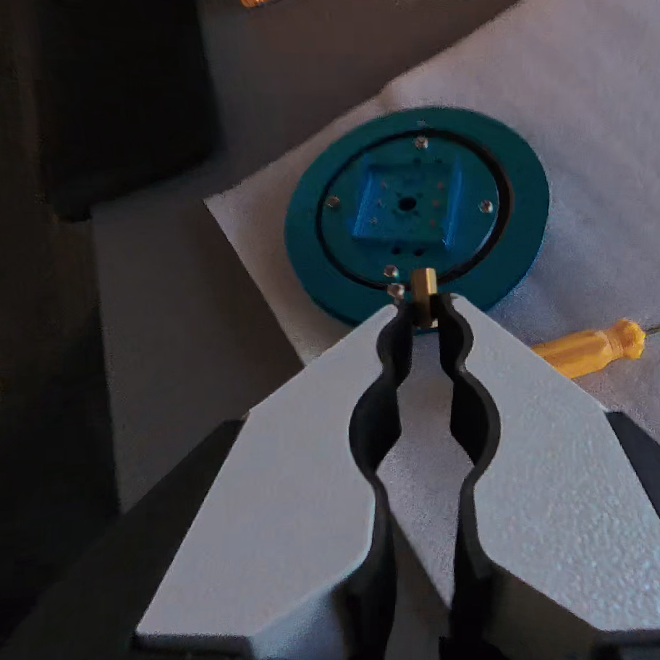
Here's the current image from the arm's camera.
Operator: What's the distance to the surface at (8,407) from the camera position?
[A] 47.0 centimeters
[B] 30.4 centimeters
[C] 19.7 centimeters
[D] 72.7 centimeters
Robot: [A]
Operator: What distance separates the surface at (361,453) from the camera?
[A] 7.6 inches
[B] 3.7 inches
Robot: [B]
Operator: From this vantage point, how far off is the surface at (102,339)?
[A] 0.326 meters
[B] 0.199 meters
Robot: [A]
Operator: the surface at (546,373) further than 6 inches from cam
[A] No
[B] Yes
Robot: [A]
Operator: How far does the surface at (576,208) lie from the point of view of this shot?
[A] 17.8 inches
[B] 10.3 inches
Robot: [B]
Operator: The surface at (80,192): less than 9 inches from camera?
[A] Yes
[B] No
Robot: [B]
